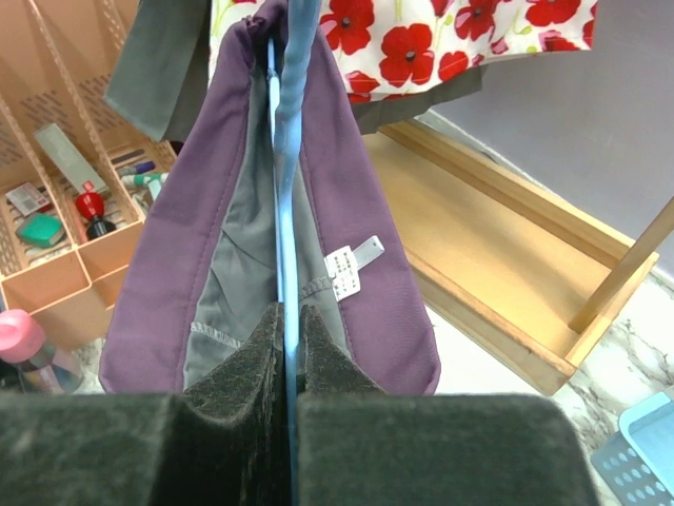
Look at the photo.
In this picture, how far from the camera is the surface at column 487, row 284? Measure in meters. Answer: 0.599 meters
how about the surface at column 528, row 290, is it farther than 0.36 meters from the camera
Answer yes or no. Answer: yes
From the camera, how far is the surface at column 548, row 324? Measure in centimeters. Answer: 56.3 centimeters
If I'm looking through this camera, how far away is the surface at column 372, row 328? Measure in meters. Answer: 0.209 meters
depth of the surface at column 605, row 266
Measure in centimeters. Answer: 62.1 centimeters
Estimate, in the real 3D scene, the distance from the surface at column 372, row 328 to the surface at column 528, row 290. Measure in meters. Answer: 0.449 meters
